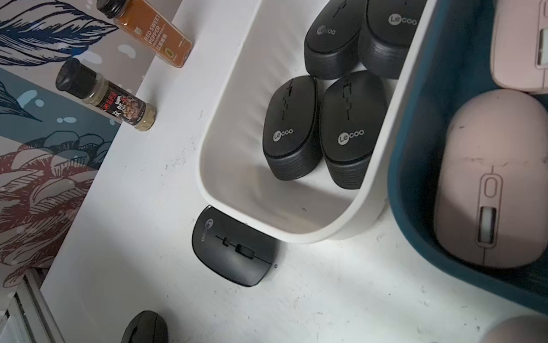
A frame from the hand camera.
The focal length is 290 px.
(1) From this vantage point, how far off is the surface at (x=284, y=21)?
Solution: approximately 296 mm
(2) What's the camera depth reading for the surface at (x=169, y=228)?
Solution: approximately 361 mm
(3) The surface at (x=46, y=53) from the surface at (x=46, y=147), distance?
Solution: approximately 131 mm
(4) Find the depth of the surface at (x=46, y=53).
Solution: approximately 492 mm
